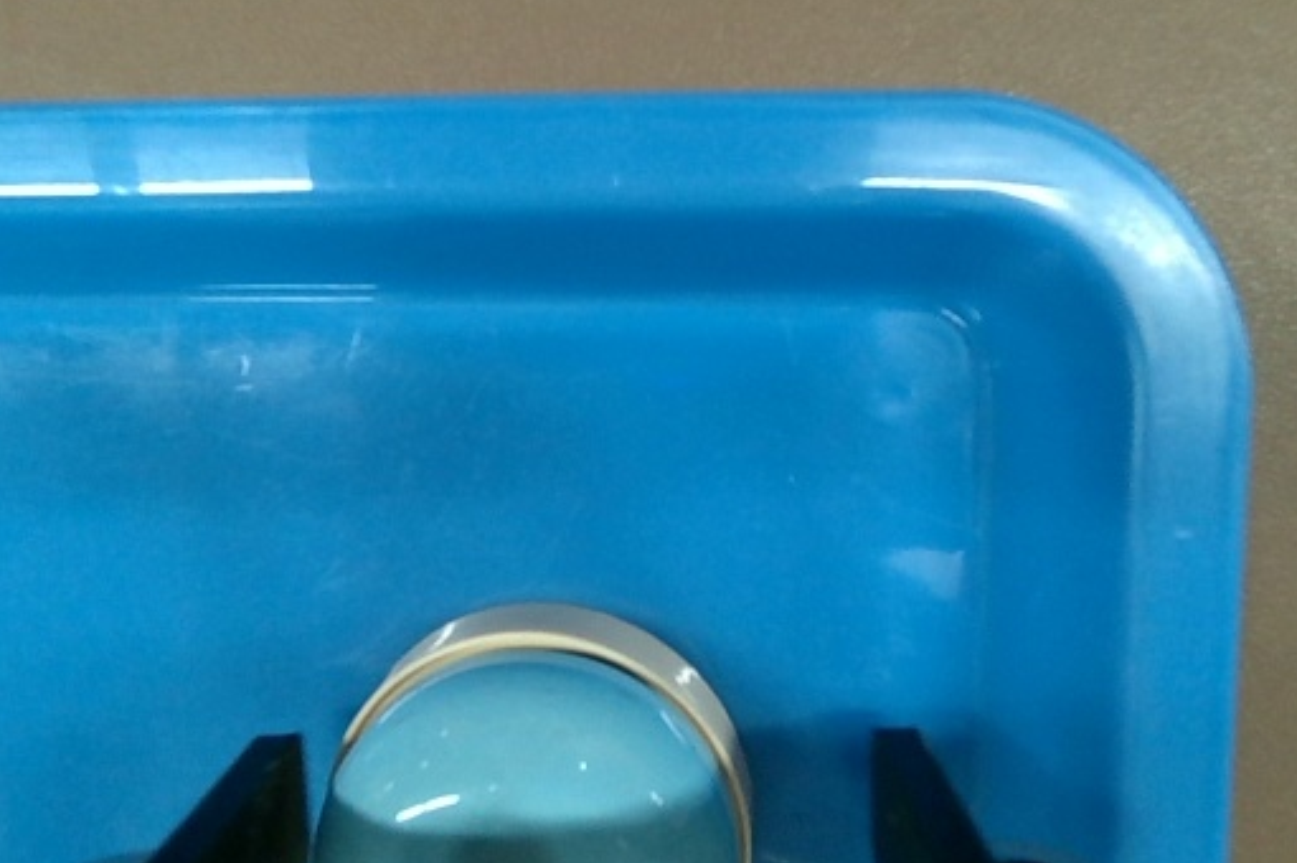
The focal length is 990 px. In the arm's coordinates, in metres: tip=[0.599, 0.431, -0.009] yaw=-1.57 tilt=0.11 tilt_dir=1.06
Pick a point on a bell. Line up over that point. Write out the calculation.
Bell: at (539, 808)
Spot straight below the gripper: (588, 749)
Error right in the picture: about 0.000 m
Error up in the picture: about 0.010 m, after correcting for the viewing angle (in raw pixels, the point is below the landing spot)
Picture right, in the arm's axes = (cos(yaw), sin(yaw)) = (cos(-1.57), sin(-1.57)) = (0.001, -1.000)
Picture up, in the arm's axes = (-sin(yaw), cos(yaw)) = (1.000, 0.001)
Move = error right * picture right + error up * picture up = 0.000 * (0.001, -1.000) + 0.010 * (1.000, 0.001) = (0.010, 0.000) m
New position = tip + move = (0.599, 0.431) + (0.010, 0.000) = (0.609, 0.431) m
Distance to move = sqrt(0.010^2 + 0.000^2) = 0.010 m
Already lined up (within 0.02 m)? 0.010 < 0.02, so yes
